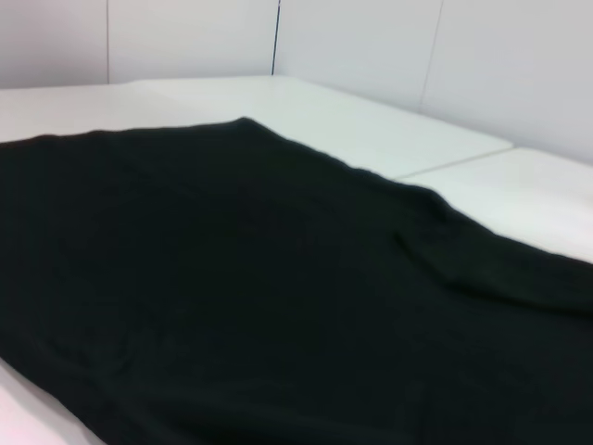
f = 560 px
(1) Find the shirt and give the pixel.
Solution: column 279, row 297
